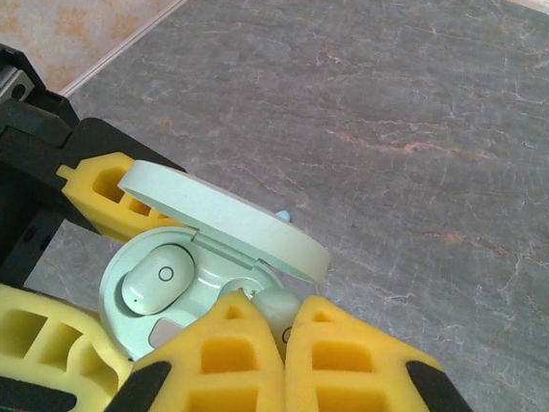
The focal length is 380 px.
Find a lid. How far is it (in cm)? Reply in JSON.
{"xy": [227, 219], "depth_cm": 8.6}
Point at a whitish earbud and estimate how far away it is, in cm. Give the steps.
Position in the image: (163, 274)
Edges: (128, 307), (188, 252)
Span in pixels = √((188 - 128)² + (307 - 252)²) = 81 px
Actual span ≈ 2.2 cm
Depth = focal length × actual span / span in pixels = 380 × 2.2 / 81 = 10.3 cm
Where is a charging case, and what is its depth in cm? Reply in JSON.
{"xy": [234, 240], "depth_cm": 8.9}
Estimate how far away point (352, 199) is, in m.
0.412
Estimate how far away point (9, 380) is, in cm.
9.3
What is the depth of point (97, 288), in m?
0.410
